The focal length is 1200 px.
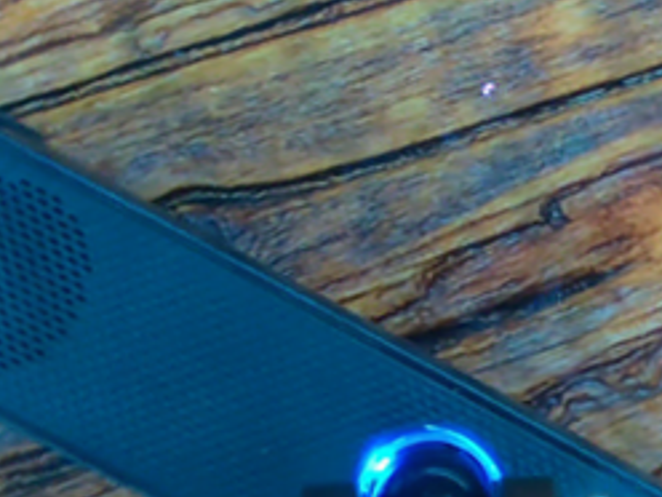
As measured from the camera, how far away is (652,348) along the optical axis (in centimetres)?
33.5

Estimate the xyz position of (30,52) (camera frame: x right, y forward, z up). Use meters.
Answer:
(-0.081, 0.335, 0.054)

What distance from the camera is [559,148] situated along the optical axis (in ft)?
1.079

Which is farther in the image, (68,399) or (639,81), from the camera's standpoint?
(639,81)

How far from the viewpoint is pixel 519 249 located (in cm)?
33.3

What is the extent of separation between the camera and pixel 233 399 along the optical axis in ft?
0.940

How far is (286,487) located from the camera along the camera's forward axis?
28.8 centimetres

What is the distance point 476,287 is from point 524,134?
45 millimetres

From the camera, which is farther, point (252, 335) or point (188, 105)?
point (188, 105)

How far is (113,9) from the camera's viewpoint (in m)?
0.331

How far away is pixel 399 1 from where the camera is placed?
32.7 cm

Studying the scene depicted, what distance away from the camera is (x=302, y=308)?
28.4cm

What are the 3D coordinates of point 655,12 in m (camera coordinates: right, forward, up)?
(0.089, 0.322, 0.065)

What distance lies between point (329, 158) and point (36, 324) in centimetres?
9.3

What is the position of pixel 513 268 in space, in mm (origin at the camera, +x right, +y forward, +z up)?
(51, 334, -6)

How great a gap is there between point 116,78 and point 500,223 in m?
0.113

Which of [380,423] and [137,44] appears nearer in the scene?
[380,423]

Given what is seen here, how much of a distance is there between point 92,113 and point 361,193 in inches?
3.02

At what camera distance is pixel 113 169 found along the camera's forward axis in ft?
1.109

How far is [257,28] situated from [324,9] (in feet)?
0.062

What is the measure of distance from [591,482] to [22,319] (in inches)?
5.37
